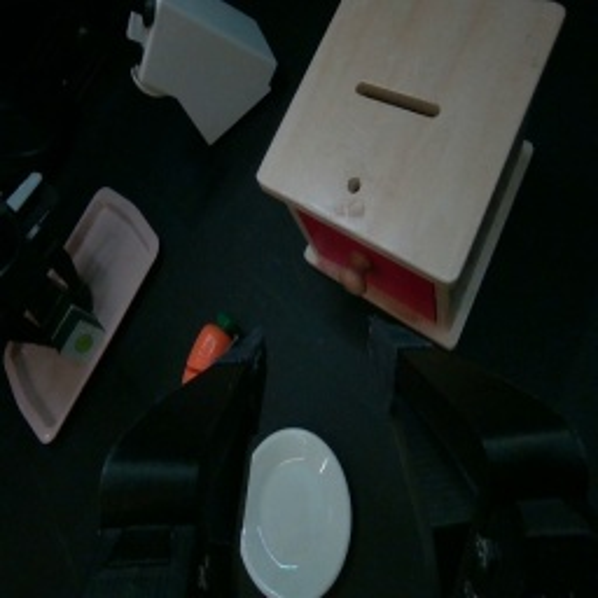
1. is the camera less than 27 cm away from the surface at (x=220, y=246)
No.
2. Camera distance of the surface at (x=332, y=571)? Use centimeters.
29.6 cm.
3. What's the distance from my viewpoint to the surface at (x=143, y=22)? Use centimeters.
36.3 cm.
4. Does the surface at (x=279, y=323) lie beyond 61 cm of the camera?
No.
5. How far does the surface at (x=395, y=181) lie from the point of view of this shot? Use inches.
9.8 in.
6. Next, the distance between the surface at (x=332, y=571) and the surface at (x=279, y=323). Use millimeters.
177 mm.
